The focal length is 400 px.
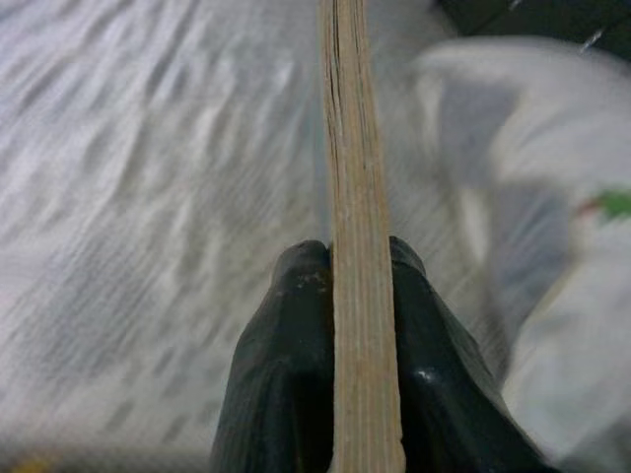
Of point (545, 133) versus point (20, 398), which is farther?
point (545, 133)

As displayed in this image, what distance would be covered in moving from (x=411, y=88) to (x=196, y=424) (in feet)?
2.07

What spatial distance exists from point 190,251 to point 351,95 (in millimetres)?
221

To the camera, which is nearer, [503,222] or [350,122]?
[350,122]

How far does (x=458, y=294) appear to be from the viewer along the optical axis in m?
0.37

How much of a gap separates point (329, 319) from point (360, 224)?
17 mm

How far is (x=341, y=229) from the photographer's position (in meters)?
0.07

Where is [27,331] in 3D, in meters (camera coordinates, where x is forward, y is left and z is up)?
(0.211, 0.152, -0.050)

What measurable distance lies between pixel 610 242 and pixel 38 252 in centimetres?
39.9

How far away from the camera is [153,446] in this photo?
0.663ft

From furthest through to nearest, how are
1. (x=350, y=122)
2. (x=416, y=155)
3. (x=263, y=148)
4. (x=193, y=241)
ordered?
(x=416, y=155) → (x=263, y=148) → (x=193, y=241) → (x=350, y=122)

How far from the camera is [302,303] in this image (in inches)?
2.65

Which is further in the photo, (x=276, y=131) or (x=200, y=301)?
(x=276, y=131)

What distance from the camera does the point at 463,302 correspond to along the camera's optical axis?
366 millimetres

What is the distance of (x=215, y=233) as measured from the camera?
0.30 m

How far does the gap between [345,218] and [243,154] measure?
1.077ft

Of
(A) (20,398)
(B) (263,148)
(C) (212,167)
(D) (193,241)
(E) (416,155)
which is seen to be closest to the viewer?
(A) (20,398)

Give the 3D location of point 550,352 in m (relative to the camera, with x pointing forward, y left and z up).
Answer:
(0.285, -0.167, -0.083)

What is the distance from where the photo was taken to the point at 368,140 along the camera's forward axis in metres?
0.08

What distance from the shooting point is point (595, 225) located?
1.061 ft

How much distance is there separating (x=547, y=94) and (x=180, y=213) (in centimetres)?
41.1

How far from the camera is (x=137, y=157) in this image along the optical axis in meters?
0.32

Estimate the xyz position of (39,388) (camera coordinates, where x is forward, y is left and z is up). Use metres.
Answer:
(0.198, 0.137, -0.076)
